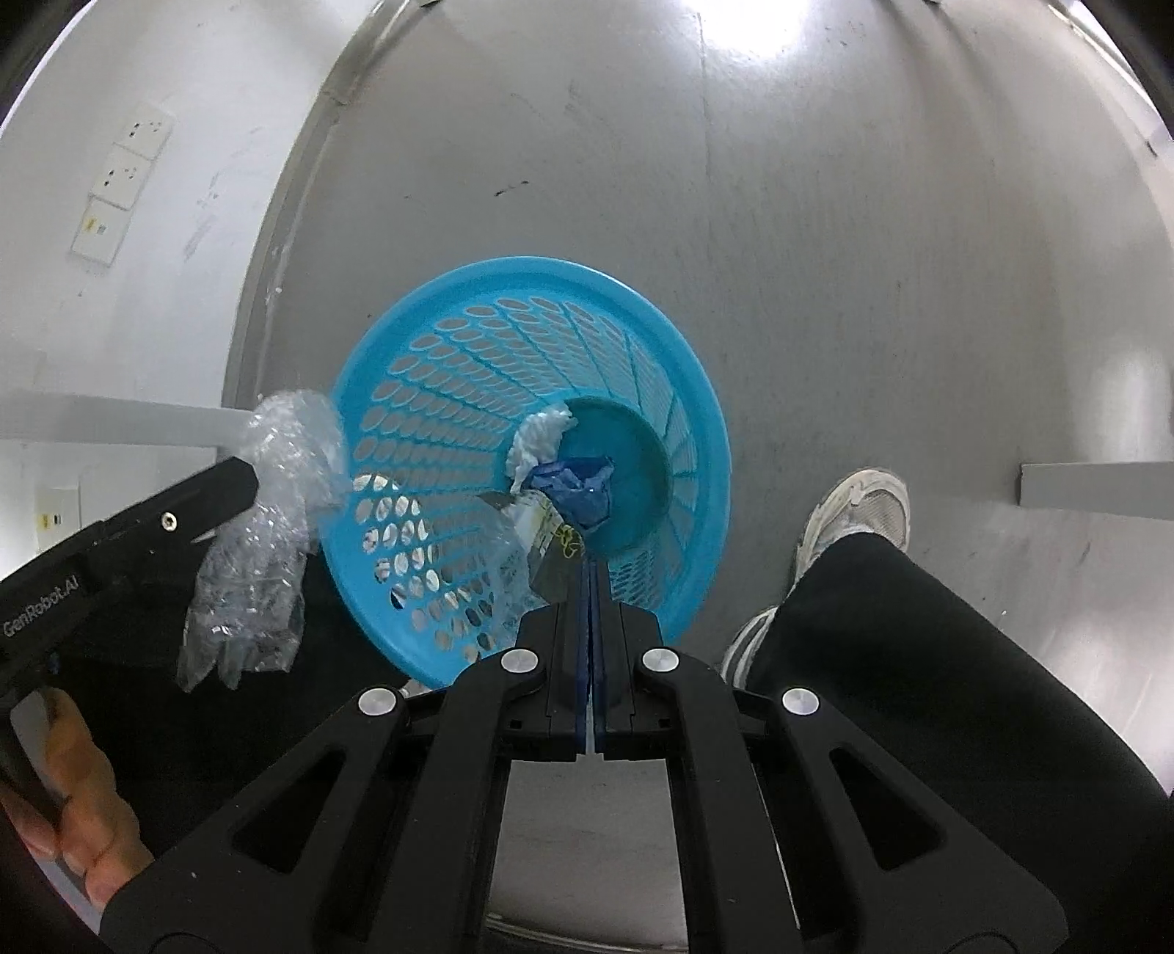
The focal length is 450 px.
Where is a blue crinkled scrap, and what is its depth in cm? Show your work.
Location: (580, 488)
Endpoints: (553, 462), (611, 510)
Span in the image = √((611 − 553)² + (510 − 462)²) = 75 px
Physical span ≈ 7.6 cm
Distance from the camera = focal length × physical span ÷ span in the image = 450 × 7.6 ÷ 75 = 45.6 cm
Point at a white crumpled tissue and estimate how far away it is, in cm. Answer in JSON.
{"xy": [539, 437], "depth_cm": 48.0}
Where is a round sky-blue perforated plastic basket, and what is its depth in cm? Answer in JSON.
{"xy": [455, 352], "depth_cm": 32.5}
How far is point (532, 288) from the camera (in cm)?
25.7
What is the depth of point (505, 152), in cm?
52.6
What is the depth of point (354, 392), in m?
0.281
